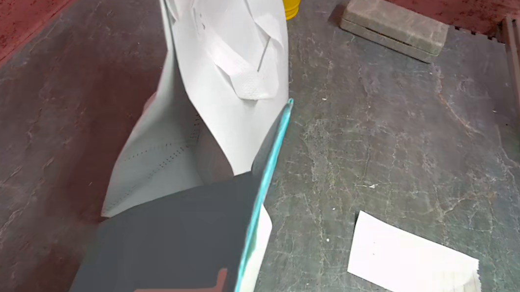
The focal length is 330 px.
Query: How wide must the gripper open to fit around the grey block at (393, 26)? (in inches) Digits only.
Result: 2.8
Query: What's the span of the grey block at (393, 26) along its longest direction? (in inches) Digits only.
Result: 6.4
Query: I'd like to know which is nearer the camera: the grey block at (393, 26) or the white bag at (216, 24).
Result: white bag
Query: Using depth, how far is the grey block at (393, 26) from the white bag at (216, 24)? (in inches) Digits only.
Result: 16.2
